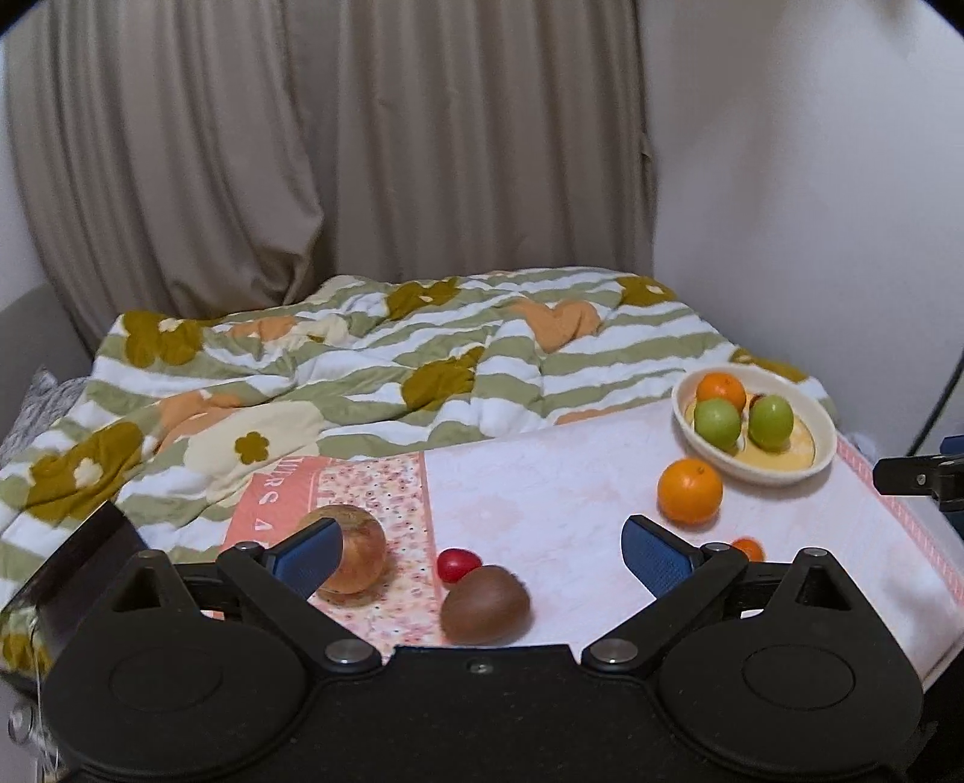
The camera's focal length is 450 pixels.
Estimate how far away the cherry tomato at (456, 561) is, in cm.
34.3
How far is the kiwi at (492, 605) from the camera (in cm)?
30.0
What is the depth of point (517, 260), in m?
1.520
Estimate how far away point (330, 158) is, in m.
1.151
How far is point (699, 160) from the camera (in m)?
1.035
